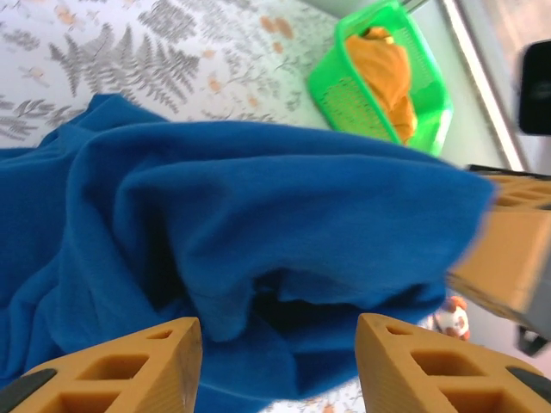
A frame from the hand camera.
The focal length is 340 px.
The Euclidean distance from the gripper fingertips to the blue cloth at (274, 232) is 0.03 metres.
